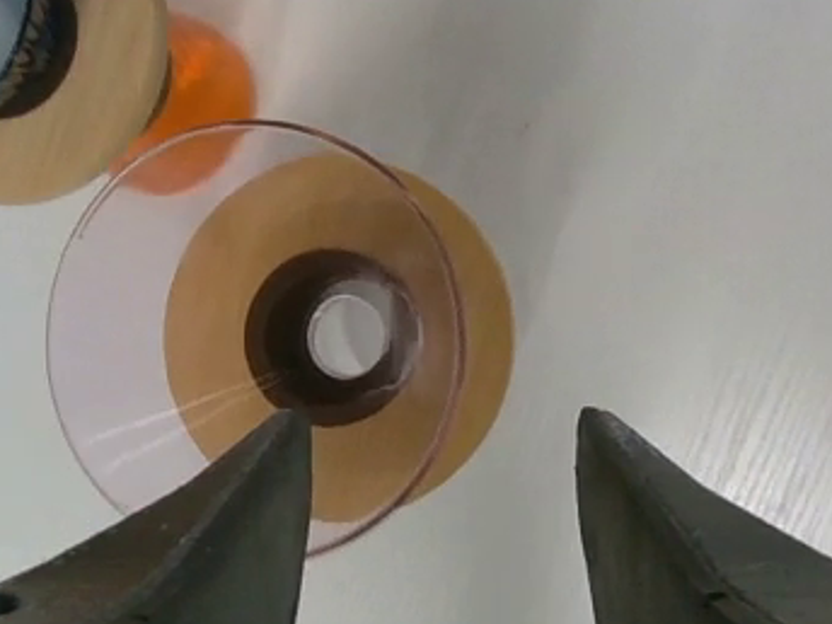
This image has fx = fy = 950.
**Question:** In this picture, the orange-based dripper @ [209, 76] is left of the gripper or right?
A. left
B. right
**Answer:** A

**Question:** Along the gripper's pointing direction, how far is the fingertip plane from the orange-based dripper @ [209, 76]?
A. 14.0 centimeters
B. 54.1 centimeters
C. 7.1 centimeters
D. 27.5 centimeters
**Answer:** D

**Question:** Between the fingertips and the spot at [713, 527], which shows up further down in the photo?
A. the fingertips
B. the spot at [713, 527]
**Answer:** B

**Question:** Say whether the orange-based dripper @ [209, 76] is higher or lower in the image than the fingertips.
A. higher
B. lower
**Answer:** A

